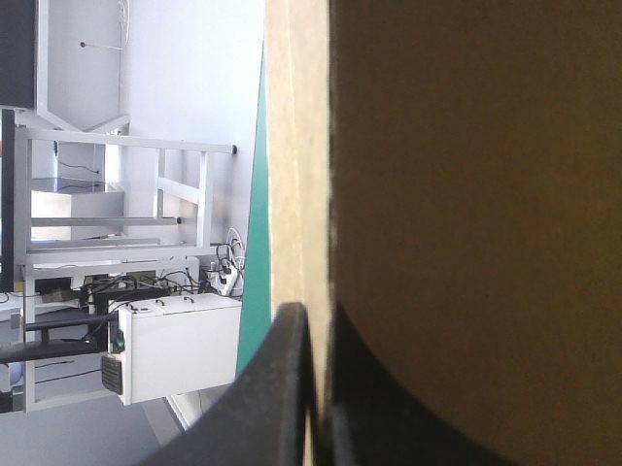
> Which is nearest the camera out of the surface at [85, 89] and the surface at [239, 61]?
the surface at [239, 61]
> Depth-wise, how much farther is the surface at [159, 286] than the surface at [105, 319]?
about 0.39 m
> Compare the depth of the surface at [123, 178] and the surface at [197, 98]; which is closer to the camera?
the surface at [197, 98]
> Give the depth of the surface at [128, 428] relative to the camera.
about 3.17 m
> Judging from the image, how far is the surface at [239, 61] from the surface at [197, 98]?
about 0.56 m
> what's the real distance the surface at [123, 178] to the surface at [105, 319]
about 2.14 m
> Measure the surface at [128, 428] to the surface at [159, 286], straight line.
about 1.22 m
